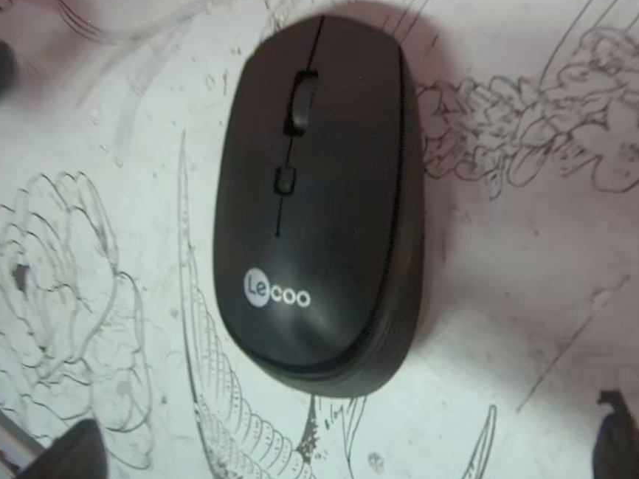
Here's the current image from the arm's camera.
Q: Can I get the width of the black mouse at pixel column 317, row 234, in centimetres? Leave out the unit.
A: 6
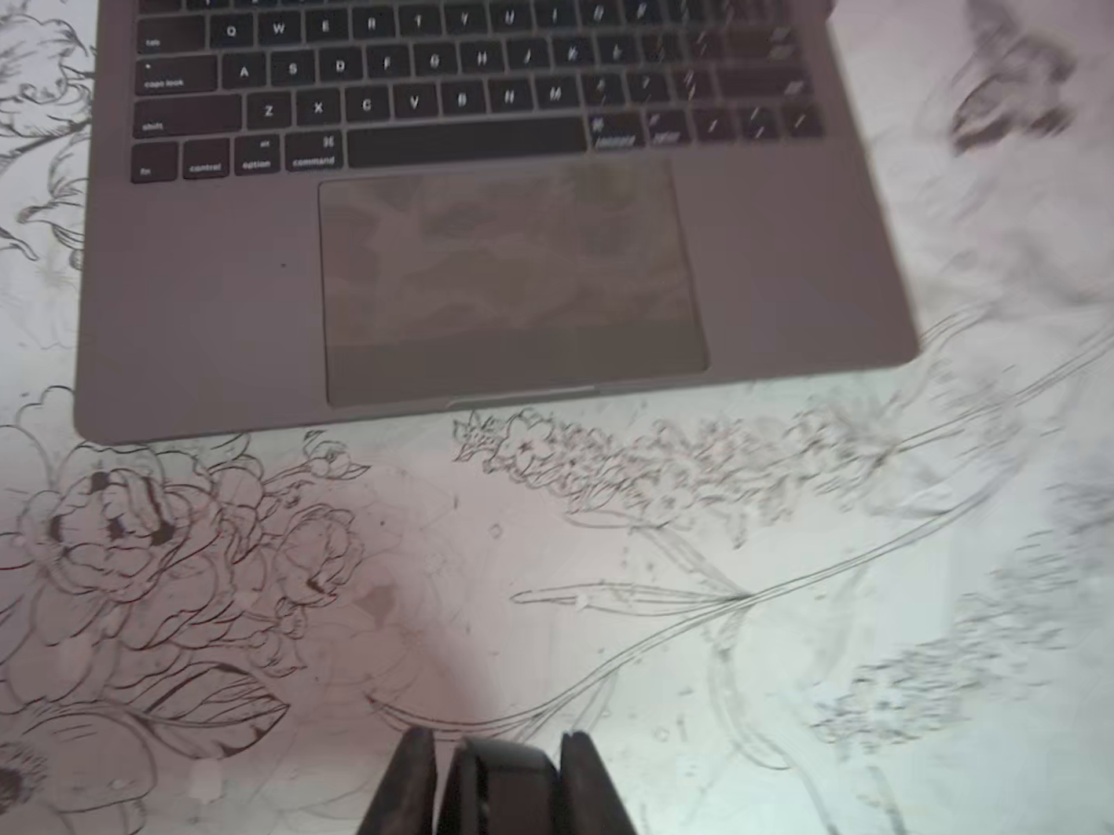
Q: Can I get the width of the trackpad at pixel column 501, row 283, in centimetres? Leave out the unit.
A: 8
